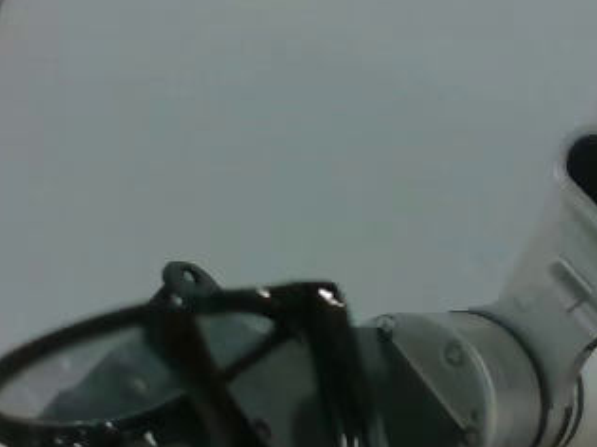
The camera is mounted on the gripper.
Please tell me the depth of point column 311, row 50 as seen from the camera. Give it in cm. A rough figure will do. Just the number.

76

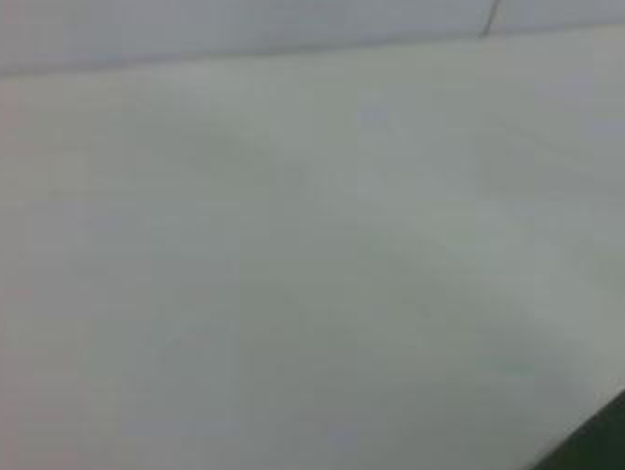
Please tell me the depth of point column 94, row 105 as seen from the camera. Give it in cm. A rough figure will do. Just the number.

45

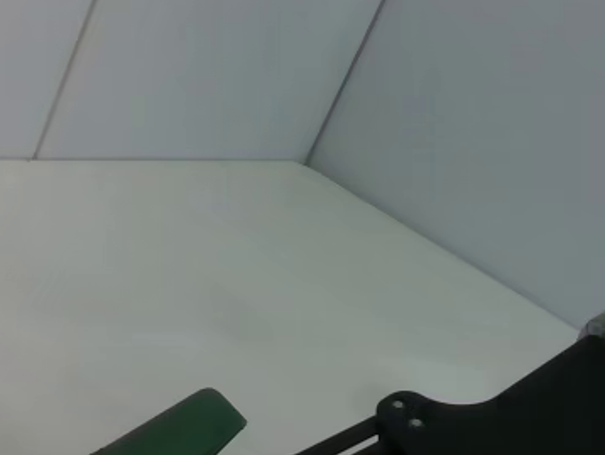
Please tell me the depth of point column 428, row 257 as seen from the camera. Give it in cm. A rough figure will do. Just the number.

88

